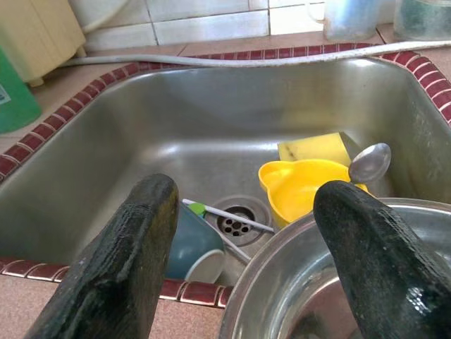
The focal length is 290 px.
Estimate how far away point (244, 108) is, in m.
0.432
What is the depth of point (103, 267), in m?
0.058
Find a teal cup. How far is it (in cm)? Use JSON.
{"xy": [196, 258], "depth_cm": 26.7}
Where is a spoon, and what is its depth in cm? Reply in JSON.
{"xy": [368, 166], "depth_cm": 31.0}
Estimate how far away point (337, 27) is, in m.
0.363
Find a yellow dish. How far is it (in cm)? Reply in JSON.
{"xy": [292, 183], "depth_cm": 35.2}
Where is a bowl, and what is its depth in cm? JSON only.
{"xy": [289, 284], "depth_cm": 13.1}
